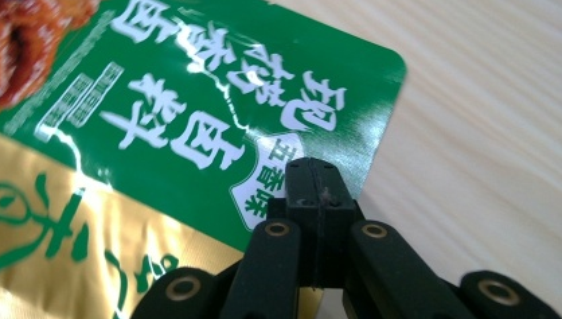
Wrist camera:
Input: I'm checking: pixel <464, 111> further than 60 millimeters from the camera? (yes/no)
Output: yes
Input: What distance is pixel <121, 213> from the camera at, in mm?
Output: 125 millimeters
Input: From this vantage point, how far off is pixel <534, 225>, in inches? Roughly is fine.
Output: 5 inches
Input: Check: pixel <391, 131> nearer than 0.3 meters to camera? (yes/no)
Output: yes
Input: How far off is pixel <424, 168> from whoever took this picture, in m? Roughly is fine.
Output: 0.13 meters
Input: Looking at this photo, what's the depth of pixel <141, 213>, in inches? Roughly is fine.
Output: 5 inches
